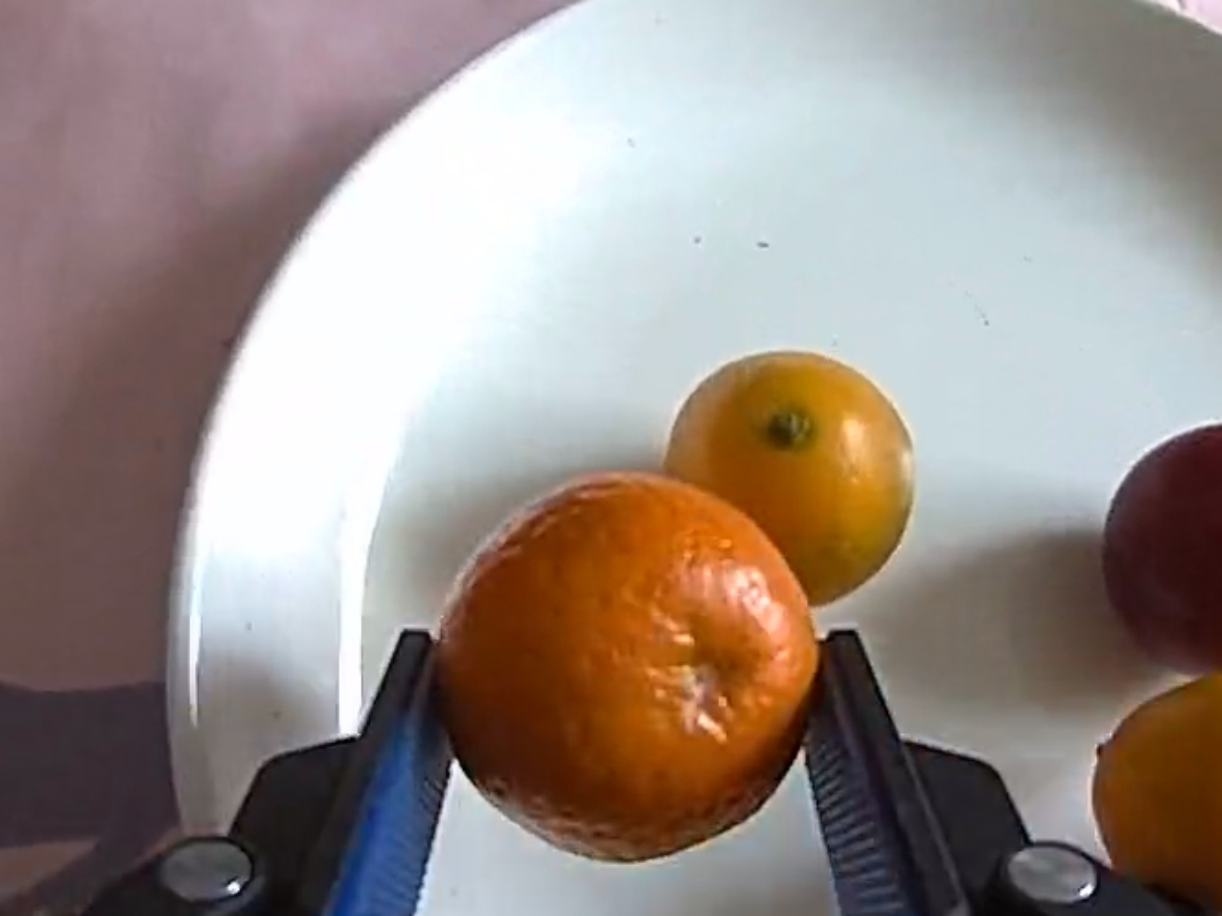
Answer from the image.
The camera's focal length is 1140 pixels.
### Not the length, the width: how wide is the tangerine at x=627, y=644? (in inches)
I'd estimate 1.5 inches.

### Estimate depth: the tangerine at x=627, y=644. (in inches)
Around 4.0 inches.

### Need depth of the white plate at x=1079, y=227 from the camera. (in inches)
About 8.2 inches.

